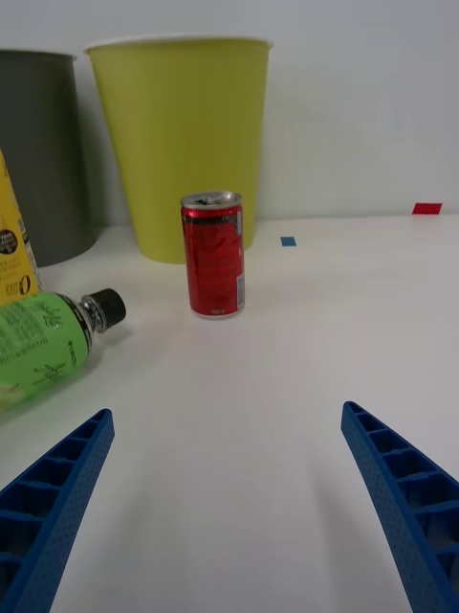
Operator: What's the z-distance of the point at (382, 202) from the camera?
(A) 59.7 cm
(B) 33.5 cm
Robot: (A) 59.7 cm
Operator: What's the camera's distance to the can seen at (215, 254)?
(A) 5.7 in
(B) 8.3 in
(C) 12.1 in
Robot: (C) 12.1 in
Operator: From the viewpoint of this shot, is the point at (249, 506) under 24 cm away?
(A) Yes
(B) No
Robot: (A) Yes
